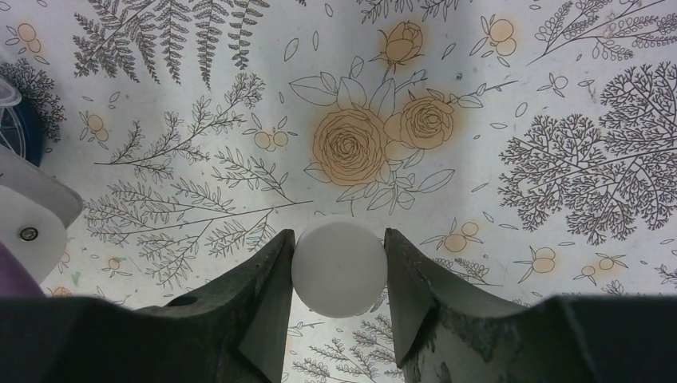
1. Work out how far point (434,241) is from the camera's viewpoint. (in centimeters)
19.0
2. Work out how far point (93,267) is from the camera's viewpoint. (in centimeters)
23.5
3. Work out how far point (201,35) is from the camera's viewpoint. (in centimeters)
18.0
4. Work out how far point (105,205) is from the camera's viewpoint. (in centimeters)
21.9
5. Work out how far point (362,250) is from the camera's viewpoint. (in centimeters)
13.5
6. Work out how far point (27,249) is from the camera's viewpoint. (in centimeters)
11.9
